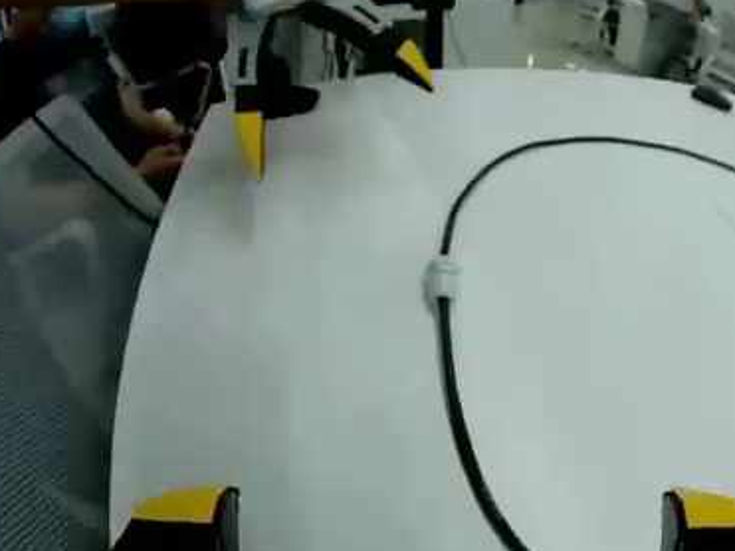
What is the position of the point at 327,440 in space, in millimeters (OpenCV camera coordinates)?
(-23, 89, 214)

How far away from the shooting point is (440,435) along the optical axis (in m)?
0.21

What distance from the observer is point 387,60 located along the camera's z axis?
0.33 meters

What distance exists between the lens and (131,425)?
0.23 meters

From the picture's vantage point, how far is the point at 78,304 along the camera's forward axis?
10.74 inches

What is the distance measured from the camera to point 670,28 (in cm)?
226.1

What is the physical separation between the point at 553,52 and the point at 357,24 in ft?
14.04

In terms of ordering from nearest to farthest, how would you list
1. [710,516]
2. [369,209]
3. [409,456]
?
[710,516] → [409,456] → [369,209]

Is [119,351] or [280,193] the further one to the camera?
[280,193]

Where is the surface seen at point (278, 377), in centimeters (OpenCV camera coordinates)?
(-5.5, 6.1, 24.7)

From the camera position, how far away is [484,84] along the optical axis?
601mm

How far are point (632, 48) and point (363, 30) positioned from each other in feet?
13.37

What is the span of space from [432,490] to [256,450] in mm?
97

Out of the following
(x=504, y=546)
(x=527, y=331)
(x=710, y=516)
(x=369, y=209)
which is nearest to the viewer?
(x=710, y=516)

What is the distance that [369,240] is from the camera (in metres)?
0.33

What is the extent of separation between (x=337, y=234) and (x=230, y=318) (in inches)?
4.37

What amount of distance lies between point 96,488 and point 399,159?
398 millimetres

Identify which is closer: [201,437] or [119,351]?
[201,437]

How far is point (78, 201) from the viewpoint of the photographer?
0.30m

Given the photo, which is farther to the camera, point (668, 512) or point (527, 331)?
point (527, 331)

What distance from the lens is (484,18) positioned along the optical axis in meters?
1.65

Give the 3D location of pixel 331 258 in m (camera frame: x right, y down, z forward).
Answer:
(-0.027, -0.013, 0.320)

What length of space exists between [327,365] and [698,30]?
3770 mm
